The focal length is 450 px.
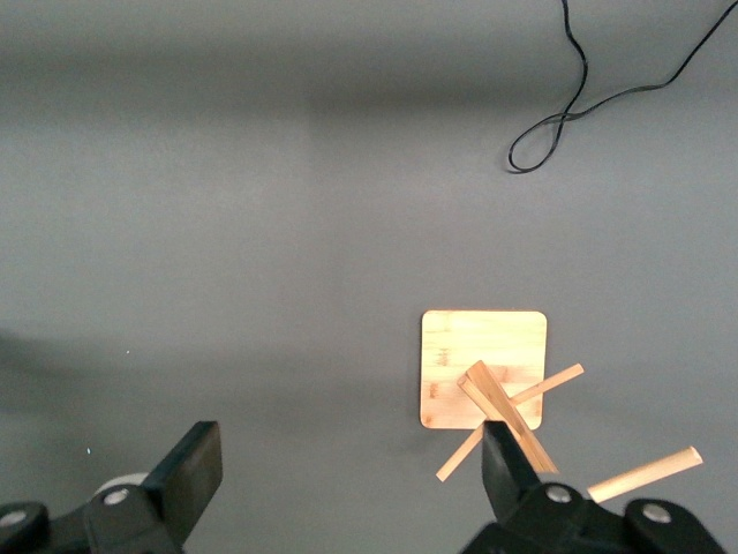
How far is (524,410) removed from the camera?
0.589m

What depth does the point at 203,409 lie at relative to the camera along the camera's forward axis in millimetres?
618

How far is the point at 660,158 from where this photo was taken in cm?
55.7

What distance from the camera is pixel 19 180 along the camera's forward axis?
0.592m

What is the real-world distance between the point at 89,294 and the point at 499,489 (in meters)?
0.640

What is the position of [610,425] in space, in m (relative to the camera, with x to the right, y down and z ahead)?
(0.322, 0.198, 0.599)

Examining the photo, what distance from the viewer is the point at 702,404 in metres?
0.591

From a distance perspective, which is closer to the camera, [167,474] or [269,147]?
[167,474]

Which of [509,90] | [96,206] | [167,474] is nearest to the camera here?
[167,474]

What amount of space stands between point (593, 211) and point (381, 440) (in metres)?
0.412

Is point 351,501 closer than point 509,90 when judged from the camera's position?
No

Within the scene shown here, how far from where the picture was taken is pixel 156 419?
623 millimetres

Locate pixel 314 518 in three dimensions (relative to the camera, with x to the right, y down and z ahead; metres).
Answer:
(-0.082, 0.341, 0.631)

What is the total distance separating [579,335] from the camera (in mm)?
586

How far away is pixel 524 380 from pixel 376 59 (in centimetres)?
45.3

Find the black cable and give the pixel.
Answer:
(585, 70)

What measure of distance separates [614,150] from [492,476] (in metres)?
0.548

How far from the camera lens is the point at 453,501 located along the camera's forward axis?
0.619 m
